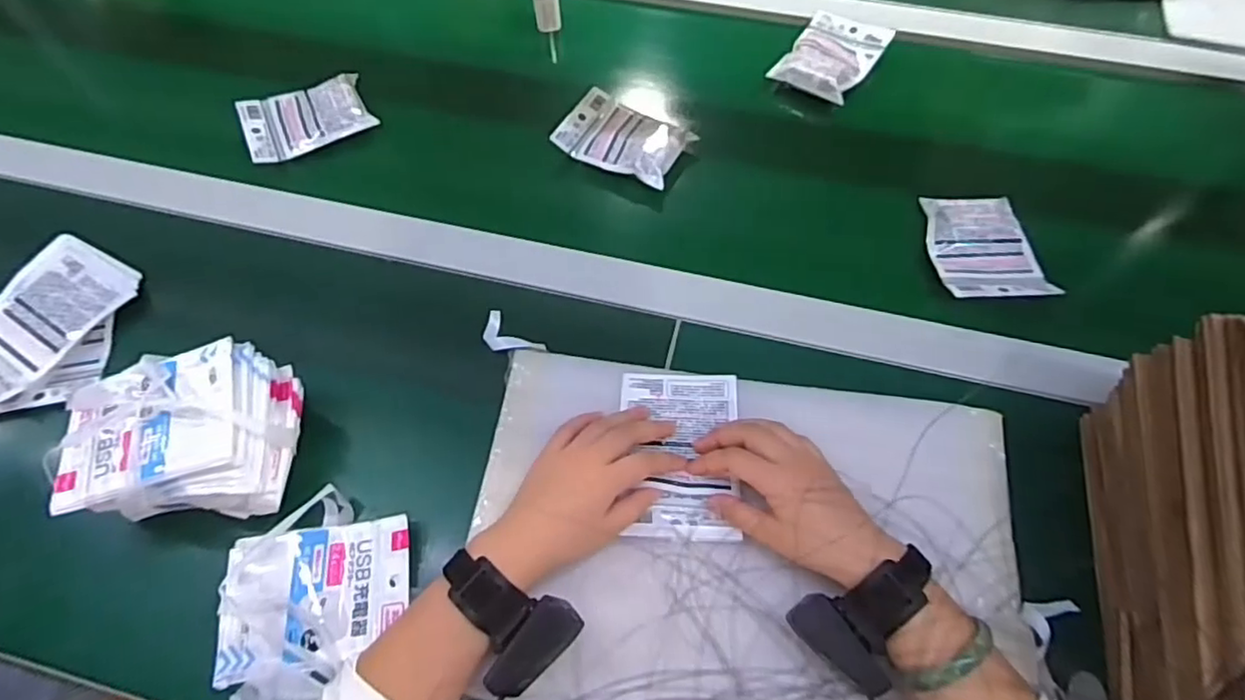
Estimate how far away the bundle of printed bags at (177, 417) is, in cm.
51.2
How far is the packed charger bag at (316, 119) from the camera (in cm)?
71.4
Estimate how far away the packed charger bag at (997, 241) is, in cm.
61.4
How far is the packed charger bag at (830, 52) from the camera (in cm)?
75.0
